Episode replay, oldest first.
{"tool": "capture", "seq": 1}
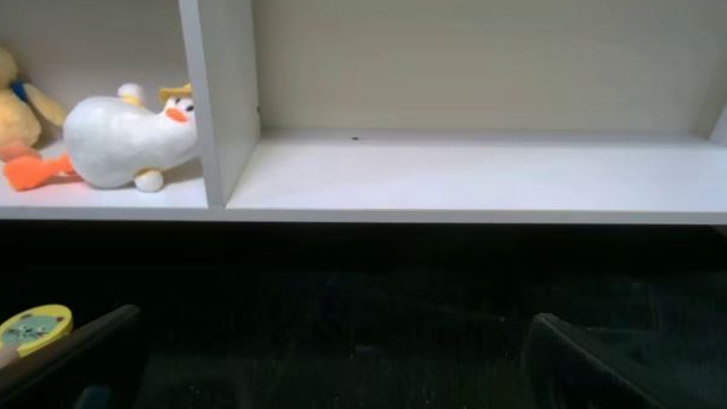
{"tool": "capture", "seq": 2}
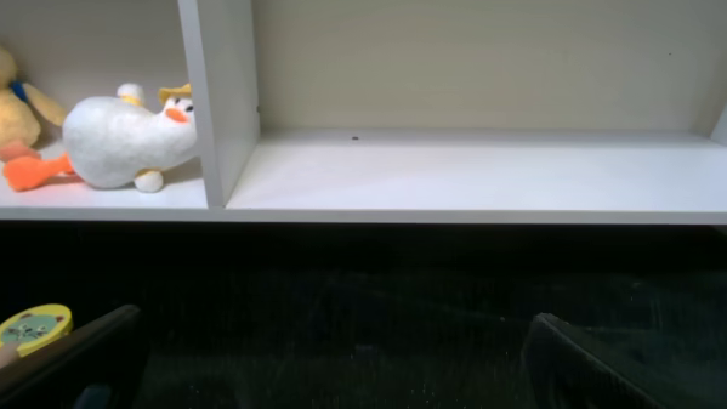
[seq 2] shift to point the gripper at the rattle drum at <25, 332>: left: 0.235m, down: 0.155m
